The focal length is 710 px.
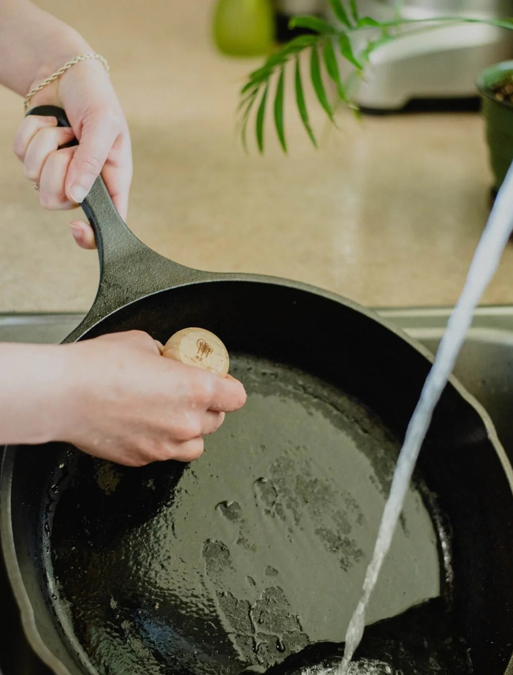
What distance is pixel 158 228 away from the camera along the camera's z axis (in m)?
0.90

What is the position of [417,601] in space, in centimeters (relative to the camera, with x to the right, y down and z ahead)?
(13, 21, 57)

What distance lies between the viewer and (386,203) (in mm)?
985

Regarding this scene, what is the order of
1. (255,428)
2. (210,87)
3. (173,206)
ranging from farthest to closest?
(210,87) > (173,206) > (255,428)

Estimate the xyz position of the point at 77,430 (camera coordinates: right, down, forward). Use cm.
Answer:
(-11, 6, 44)

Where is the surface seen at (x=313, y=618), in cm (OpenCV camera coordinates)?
(4, 21, 53)

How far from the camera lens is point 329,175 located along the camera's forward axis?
1033 millimetres

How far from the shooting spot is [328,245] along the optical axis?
35.3 inches

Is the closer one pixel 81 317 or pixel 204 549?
pixel 204 549

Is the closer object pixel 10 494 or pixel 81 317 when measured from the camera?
pixel 10 494

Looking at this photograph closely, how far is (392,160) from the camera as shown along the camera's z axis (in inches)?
42.1

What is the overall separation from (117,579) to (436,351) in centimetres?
37

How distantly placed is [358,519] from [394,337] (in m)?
0.16

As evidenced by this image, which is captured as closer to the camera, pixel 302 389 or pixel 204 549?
pixel 204 549

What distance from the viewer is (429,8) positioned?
1.09 meters

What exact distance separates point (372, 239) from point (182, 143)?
0.35m

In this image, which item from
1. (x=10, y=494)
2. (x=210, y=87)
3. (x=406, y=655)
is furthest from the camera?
(x=210, y=87)

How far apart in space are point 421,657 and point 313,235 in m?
0.54

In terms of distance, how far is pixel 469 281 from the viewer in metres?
0.63

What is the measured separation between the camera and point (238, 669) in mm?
499

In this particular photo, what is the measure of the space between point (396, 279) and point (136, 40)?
78 centimetres

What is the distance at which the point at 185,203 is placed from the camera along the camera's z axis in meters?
0.96

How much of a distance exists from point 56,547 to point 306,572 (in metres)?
0.19
